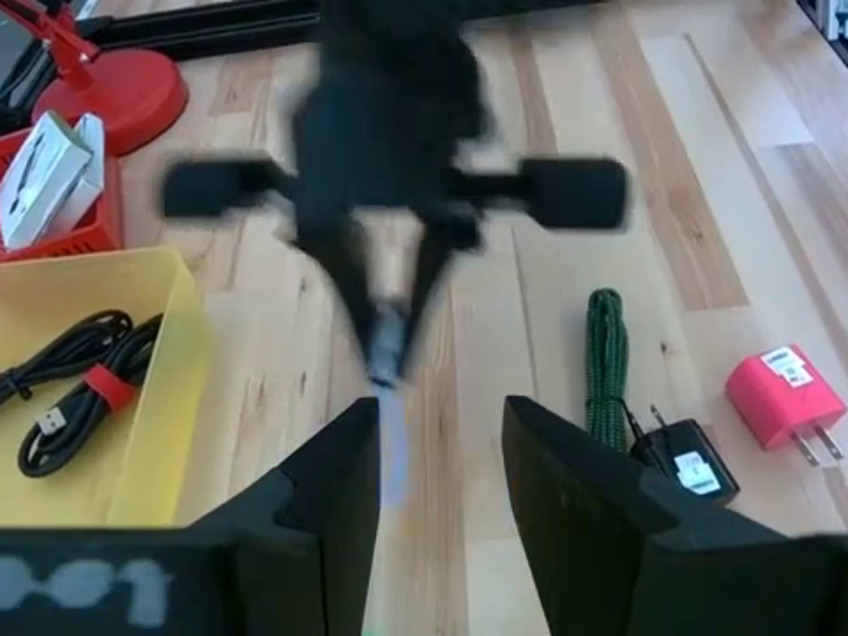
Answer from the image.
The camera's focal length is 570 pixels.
**If the pink charger were slid right in the camera's view with the gripper held still, would the two get closer?**
no

**Taking leftward in the camera view as positive, is the sideways position of the pink charger minus that of the gripper negative or positive?**
negative

**If someone wants to set a spoon beside the black adapter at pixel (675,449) on the side opposite the gripper, which side, left or right, in the camera's view should they use?**
right

